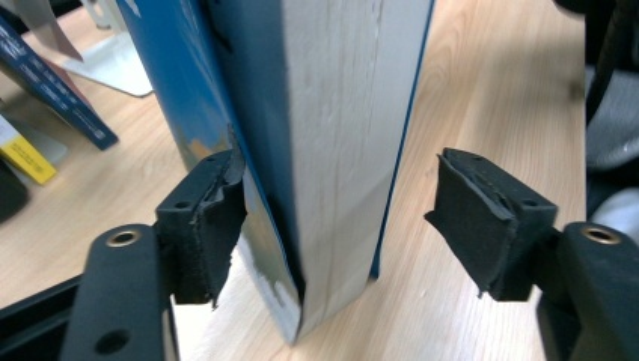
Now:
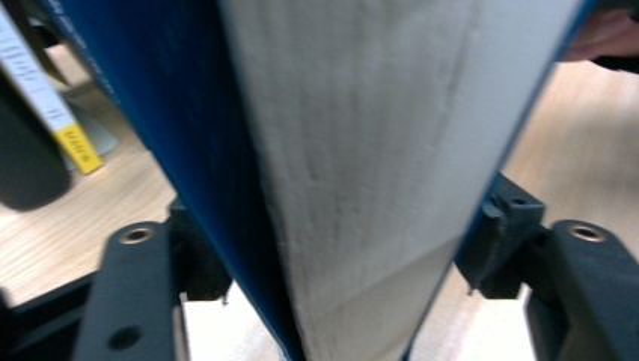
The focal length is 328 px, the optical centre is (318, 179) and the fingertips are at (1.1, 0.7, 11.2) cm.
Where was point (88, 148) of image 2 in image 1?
[38, 158]
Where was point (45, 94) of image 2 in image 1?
out of view
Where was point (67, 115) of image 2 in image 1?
[8, 130]
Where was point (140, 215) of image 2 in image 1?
[109, 214]
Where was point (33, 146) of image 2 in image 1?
out of view
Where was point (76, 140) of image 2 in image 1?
[24, 153]
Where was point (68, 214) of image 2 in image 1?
[33, 223]
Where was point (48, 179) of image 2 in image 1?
[7, 195]
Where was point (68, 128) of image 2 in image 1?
[13, 143]
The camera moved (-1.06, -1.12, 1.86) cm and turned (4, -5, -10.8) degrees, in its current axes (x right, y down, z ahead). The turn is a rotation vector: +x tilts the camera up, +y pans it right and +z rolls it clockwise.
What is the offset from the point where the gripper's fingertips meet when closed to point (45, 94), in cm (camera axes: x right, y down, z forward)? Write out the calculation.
In image 1: out of view, so can't triangulate
Depth ~ 19.2 cm
Right of the camera ~ -16.1 cm
Down from the camera ~ -5.1 cm
Offset = (right, down, depth) - fingertips = (-16.1, -5.1, 19.2) - (1.1, 0.7, 11.2) = (-17.2, -5.8, 8.0) cm
Would the fingertips close on that exact spot? no
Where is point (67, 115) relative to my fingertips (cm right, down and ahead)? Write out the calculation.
In image 1: (8, 130)
Lens distortion: small
Without the rotation = (8, 130) rotated by (-4, 5, 10.8) degrees = (73, 106)
Disparity in y = 106 - 115 = -9 px, too small to triangulate
Depth ~ 20.6 cm
Right of the camera ~ -16.0 cm
Down from the camera ~ -4.1 cm
Offset = (right, down, depth) - fingertips = (-16.0, -4.1, 20.6) - (1.1, 0.7, 11.2) = (-17.1, -4.8, 9.4) cm
Would the fingertips close on that exact spot? no
